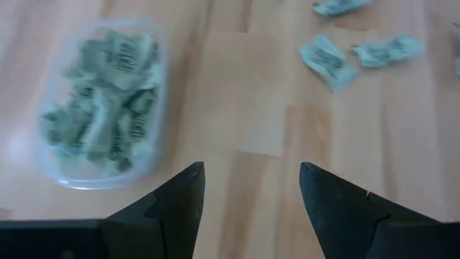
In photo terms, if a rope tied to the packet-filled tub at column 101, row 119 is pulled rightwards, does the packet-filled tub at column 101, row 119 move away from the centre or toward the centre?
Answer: toward the centre
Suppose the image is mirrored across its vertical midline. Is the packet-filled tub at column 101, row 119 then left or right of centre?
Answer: right
